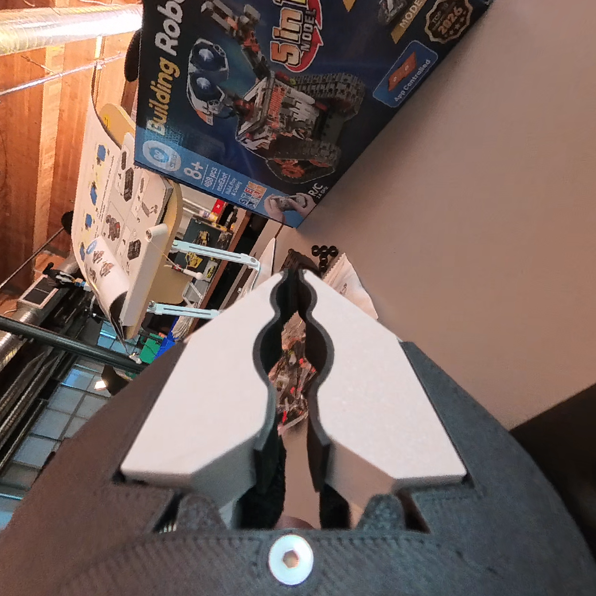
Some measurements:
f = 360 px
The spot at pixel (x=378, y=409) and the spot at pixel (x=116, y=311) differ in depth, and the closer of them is the spot at pixel (x=378, y=409).
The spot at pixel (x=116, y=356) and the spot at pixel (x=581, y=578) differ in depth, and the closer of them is the spot at pixel (x=581, y=578).
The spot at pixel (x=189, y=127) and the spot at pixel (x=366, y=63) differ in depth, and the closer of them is the spot at pixel (x=366, y=63).
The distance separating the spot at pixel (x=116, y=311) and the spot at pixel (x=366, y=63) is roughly 19.7 inches.
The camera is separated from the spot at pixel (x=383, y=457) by 2.6 inches.
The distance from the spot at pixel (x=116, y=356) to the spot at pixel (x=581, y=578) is 55.7 inches.
